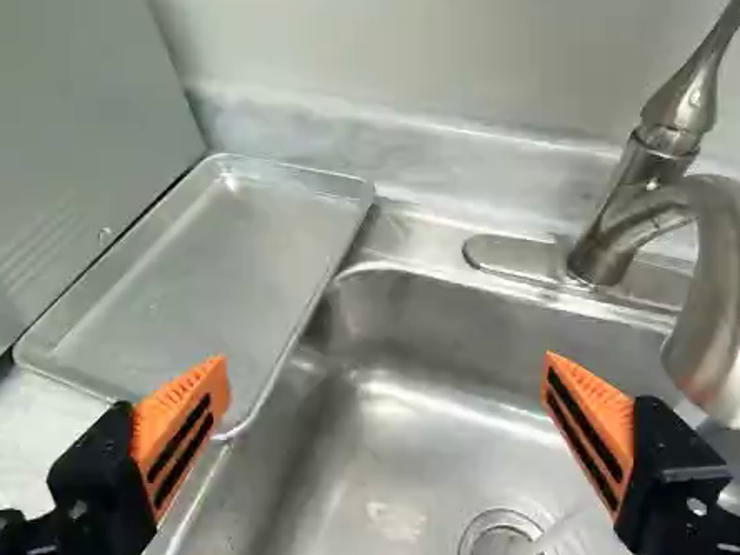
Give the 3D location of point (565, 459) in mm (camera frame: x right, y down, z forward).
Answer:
(238, 221, 475)

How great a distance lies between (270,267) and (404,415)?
0.260 meters

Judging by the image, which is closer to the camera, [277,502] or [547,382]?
[547,382]

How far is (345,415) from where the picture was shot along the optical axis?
0.512m

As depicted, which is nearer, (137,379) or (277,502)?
(137,379)

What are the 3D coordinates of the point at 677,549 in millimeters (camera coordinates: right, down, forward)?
(73, 64, 91)

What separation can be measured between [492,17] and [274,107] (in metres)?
0.260

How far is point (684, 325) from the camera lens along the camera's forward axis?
165 millimetres

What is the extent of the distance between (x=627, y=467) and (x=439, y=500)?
40.7cm

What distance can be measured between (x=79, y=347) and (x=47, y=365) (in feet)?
0.094

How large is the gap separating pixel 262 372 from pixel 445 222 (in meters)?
0.262

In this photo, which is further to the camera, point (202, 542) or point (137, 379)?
point (137, 379)

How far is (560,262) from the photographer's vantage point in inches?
16.05

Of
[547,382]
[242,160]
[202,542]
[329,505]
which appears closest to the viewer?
[547,382]

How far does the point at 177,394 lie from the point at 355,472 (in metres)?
0.394

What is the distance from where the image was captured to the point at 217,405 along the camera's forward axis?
0.576 ft

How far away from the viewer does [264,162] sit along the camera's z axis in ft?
1.673

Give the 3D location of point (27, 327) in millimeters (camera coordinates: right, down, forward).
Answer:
(-300, 44, 352)

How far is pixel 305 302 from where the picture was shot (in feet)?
1.282

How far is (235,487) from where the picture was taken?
1.097ft

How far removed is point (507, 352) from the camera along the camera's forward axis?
451mm

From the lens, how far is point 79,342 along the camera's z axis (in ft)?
1.230

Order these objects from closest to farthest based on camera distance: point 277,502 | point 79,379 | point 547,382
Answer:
1. point 547,382
2. point 79,379
3. point 277,502
